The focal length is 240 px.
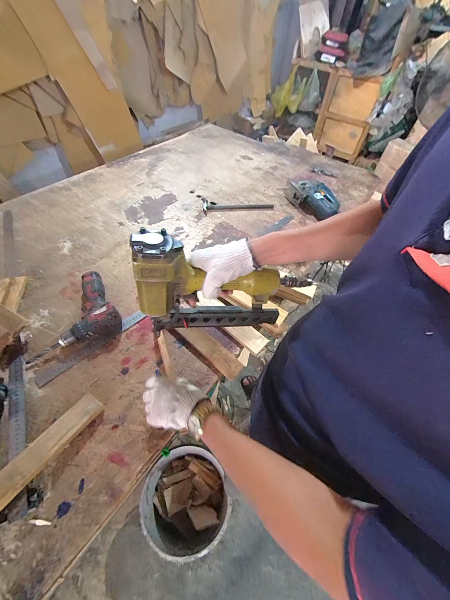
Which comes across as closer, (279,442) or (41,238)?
(279,442)

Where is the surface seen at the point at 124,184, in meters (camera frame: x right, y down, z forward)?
(-0.441, -0.505, 1.051)

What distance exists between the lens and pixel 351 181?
1123mm

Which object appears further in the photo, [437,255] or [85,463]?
[85,463]

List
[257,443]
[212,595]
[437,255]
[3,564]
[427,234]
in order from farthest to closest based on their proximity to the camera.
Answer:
[212,595] > [3,564] > [257,443] > [427,234] > [437,255]

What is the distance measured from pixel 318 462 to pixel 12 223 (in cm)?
116.1

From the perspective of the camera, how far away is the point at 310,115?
2.157m

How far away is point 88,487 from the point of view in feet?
1.455

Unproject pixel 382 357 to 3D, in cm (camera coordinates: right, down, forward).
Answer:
(13.3, 4.9, 20.3)

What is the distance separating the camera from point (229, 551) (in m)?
0.911

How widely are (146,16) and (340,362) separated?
2142 mm

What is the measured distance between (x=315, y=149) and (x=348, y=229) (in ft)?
6.804

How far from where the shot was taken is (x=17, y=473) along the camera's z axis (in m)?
0.413

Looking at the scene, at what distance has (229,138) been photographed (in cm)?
130.5

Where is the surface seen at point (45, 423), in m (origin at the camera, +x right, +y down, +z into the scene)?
(-0.373, 0.257, 0.501)

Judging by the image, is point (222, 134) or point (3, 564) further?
point (222, 134)

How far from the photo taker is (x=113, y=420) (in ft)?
1.680

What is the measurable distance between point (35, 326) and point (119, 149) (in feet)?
5.178

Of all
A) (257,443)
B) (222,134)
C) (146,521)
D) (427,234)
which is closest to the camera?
(427,234)

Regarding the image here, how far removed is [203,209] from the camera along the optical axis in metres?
0.963

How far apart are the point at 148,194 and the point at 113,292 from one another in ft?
1.710

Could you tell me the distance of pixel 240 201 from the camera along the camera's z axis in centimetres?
100.5

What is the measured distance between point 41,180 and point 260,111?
1832mm
